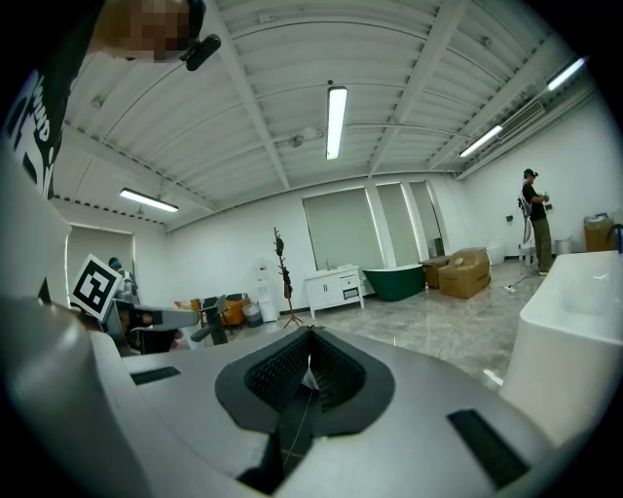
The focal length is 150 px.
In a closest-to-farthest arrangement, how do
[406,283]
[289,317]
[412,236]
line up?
[406,283] → [289,317] → [412,236]

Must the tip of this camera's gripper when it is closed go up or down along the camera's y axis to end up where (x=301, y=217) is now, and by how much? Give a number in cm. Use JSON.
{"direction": "up", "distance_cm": 76.4}

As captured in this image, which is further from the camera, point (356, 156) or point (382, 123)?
point (356, 156)

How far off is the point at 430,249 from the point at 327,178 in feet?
10.268

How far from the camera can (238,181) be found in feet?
8.469

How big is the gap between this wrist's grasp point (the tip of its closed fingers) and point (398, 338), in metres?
1.830

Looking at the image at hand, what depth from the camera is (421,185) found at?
3283 millimetres

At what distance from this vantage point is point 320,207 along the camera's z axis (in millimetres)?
3251

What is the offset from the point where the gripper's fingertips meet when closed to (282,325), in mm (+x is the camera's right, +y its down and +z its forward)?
(-541, 1342, 2394)

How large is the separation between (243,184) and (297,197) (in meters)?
1.194

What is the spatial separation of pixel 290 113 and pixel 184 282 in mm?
4442

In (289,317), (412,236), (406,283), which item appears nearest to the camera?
(406,283)

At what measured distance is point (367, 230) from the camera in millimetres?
3210

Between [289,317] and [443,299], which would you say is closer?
[443,299]

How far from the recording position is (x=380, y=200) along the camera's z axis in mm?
3189

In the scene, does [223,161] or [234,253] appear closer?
[223,161]

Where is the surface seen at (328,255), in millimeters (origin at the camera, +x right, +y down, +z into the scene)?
(347, 126, 3181)

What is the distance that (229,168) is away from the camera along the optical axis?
2.166 metres

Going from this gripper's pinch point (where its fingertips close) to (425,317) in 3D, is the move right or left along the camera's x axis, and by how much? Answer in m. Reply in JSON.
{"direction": "right", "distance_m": 1.508}

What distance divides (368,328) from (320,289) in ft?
3.573

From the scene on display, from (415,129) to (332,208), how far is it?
2.310 m

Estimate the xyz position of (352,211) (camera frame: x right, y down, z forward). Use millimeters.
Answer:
(920, -871, 3241)

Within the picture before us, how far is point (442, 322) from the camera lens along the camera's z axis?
130.7 cm

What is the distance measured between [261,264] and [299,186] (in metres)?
1.874

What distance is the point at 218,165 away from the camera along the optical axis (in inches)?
79.14

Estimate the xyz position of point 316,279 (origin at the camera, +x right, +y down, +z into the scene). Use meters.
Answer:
(0.077, 0.548, 2.633)

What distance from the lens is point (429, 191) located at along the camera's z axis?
3.259 metres
